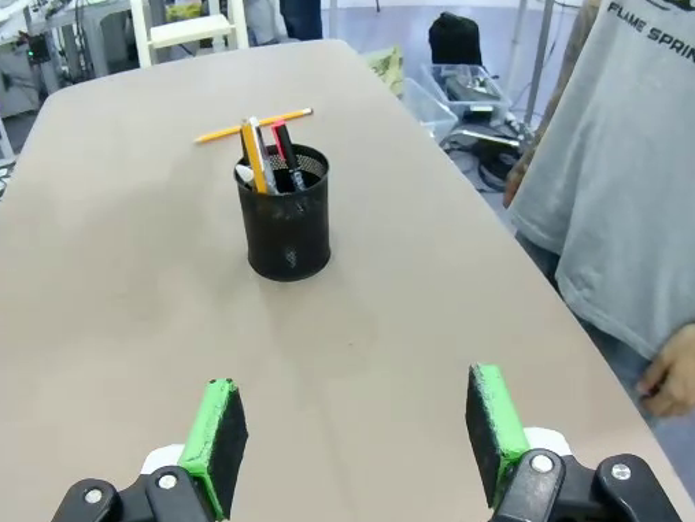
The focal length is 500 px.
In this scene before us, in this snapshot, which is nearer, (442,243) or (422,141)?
(442,243)

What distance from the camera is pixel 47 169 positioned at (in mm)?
604

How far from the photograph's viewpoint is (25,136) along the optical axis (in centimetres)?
247.8

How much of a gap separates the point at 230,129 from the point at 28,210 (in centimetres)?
29.2

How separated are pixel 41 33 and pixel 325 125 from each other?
2042 mm

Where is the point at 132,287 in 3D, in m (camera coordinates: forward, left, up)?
(0.444, 0.205, -0.024)

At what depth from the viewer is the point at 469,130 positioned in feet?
7.895

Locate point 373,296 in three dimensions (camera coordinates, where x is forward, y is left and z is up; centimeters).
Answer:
(43.9, -2.3, -3.1)

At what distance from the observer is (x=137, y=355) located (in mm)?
387

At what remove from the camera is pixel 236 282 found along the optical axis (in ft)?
1.473

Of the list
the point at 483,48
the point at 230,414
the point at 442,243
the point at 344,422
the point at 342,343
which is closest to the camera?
the point at 230,414

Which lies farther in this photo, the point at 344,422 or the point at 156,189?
the point at 156,189

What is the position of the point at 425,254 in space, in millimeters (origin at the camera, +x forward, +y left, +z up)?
(480, -76, 7)

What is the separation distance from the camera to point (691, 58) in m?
0.346

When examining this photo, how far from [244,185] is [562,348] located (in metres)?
0.301

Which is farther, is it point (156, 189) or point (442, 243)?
point (156, 189)

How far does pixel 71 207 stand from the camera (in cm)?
53.7

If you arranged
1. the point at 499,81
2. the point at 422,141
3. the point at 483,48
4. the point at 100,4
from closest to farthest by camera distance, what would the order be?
the point at 422,141 → the point at 100,4 → the point at 499,81 → the point at 483,48

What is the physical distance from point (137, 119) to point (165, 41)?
3.654 ft

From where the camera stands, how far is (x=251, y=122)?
411mm

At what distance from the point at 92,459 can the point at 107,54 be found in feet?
8.142

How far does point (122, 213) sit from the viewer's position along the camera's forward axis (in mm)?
527

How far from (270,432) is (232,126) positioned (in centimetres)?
46.2
